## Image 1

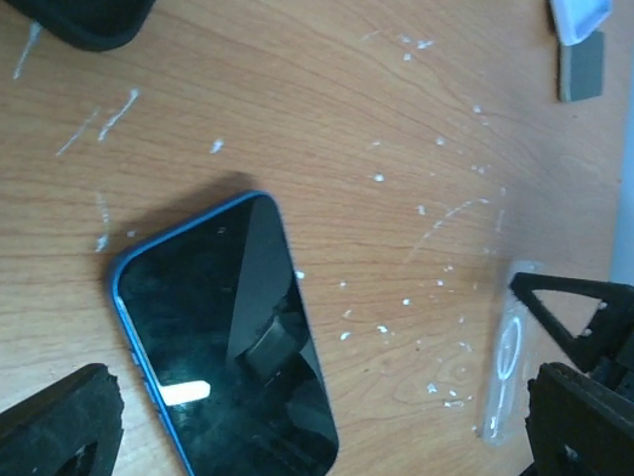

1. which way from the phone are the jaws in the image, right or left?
right
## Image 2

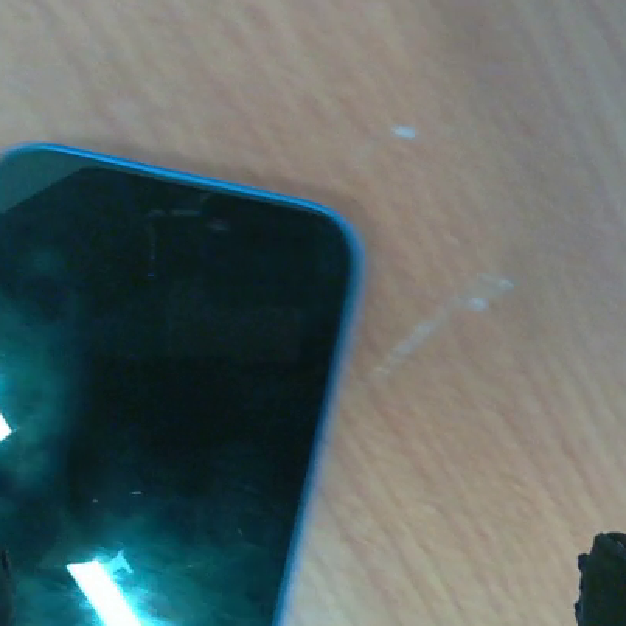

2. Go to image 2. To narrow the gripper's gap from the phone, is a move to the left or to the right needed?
left
